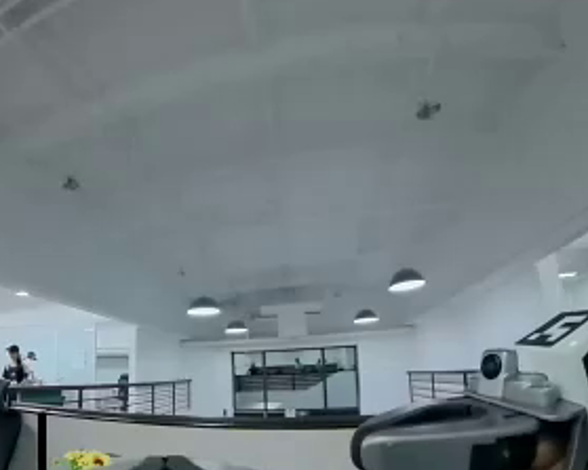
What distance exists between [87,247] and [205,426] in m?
3.610

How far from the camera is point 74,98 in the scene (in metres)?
2.278

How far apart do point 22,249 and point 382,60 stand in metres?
4.025

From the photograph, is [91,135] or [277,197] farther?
[277,197]

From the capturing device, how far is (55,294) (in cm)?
313.2

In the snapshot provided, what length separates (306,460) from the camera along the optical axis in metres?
1.004

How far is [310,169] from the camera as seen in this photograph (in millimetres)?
3956

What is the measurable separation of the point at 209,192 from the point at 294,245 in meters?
1.963

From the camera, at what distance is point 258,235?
497.1cm

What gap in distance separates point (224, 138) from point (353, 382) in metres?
6.338

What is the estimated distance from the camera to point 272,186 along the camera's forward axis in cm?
406.7

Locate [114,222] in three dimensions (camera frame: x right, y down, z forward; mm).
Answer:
(-2392, -254, 3895)

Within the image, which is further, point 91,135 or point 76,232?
point 76,232

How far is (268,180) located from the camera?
12.971 feet

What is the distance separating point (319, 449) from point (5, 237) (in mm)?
3406

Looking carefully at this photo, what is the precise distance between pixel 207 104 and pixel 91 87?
1.043 meters

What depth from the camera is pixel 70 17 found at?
5.662 ft

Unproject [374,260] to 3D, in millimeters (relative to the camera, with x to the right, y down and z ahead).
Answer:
(1502, 447, 6324)

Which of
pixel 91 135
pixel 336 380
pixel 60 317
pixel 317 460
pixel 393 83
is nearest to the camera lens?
pixel 317 460

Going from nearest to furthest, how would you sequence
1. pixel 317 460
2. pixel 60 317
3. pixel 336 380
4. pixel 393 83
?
1. pixel 317 460
2. pixel 393 83
3. pixel 60 317
4. pixel 336 380

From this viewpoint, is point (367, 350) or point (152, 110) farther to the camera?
point (367, 350)

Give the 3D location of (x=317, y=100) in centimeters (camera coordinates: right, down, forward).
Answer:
(26.4, -126.2, 312.1)

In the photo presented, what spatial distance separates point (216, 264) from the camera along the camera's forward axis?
218.17 inches
